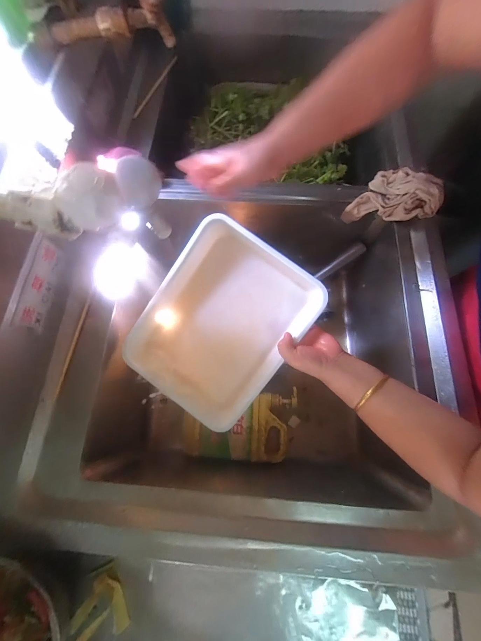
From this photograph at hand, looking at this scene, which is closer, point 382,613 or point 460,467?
point 460,467

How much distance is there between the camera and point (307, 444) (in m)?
0.582

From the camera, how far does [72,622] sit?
0.331 metres

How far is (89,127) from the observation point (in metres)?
0.453

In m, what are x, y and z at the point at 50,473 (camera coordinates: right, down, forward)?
(-0.288, 0.232, 0.383)

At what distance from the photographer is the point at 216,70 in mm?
736

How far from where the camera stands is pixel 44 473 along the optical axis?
381 mm

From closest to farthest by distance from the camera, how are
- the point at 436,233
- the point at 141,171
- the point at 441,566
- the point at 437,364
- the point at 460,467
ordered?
the point at 141,171, the point at 460,467, the point at 441,566, the point at 437,364, the point at 436,233

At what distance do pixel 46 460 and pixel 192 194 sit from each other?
52.9cm

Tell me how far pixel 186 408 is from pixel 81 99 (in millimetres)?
568

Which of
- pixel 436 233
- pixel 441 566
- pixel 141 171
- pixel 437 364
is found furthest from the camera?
pixel 436 233

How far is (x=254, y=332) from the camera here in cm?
47.9

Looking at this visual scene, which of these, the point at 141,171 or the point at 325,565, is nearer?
the point at 141,171

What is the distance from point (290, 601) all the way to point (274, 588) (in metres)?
0.029

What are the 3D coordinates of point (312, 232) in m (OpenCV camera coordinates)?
(0.164, -0.202, 0.578)

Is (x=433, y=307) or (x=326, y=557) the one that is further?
(x=433, y=307)

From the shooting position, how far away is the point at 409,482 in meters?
0.387

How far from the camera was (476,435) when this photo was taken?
30.2cm

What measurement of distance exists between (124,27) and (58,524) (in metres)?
0.771

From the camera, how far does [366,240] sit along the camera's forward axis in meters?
0.572

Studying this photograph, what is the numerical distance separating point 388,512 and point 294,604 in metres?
0.167

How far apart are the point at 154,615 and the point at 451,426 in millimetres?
453

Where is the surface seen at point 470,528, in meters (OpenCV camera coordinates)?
(0.290, 0.262, 0.318)
